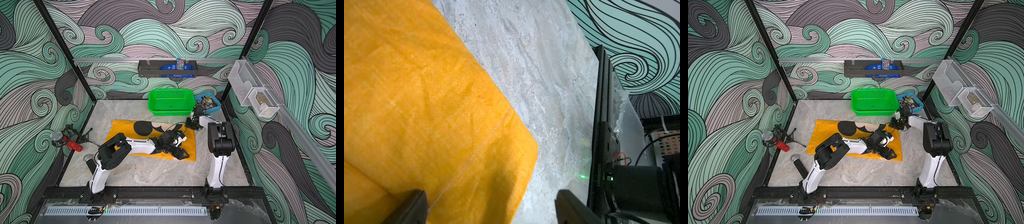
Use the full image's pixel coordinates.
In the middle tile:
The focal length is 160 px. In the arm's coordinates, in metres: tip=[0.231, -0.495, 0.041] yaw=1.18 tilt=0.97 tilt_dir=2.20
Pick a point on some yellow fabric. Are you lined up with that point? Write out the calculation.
Yellow fabric: pixel (386, 69)
Where the gripper would land, going straight down: (471, 189)
Offset right in the picture ≈ -0.062 m
Offset up in the picture ≈ 0.065 m
Picture right, in the arm's axes = (cos(yaw), sin(yaw)) = (cos(1.18), sin(1.18)) = (0.381, 0.925)
Picture up, in the arm's axes = (-sin(yaw), cos(yaw)) = (-0.925, 0.381)
Move = offset right × picture right + offset up × picture up = -0.062 × (0.381, 0.925) + 0.065 × (-0.925, 0.381) = (-0.084, -0.033) m
Target = tip + move = (0.231, -0.495) + (-0.084, -0.033) = (0.147, -0.528) m
Distance to move = √((-0.084)² + (-0.033)²) = 0.090 m
Lined up (within 0.02 m)? 0.090 ≥ 0.02, so no
